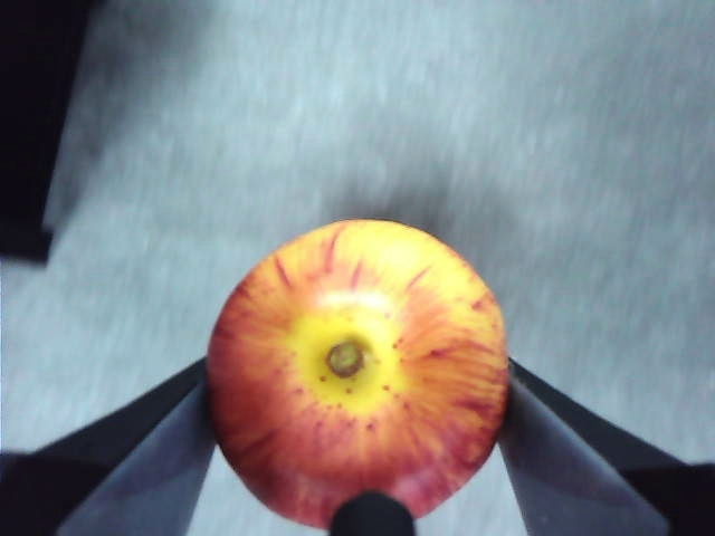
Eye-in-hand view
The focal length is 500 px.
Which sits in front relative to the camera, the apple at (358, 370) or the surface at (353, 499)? surface at (353, 499)
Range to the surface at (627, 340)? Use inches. 6.2
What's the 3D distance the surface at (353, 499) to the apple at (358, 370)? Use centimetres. 3.4
